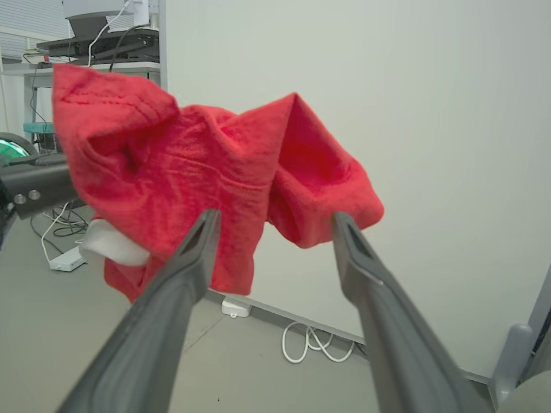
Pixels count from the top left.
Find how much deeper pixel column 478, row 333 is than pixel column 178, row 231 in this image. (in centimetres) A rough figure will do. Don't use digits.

Forty-nine centimetres

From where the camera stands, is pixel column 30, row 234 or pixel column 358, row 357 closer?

Pixel column 358, row 357

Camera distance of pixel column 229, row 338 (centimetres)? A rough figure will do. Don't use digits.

Eighty-two centimetres

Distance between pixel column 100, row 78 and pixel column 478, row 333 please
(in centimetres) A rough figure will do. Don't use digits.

Eighty-one centimetres

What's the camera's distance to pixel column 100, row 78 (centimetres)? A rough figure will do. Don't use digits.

Twelve centimetres

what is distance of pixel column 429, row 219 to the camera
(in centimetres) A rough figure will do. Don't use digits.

Sixty centimetres

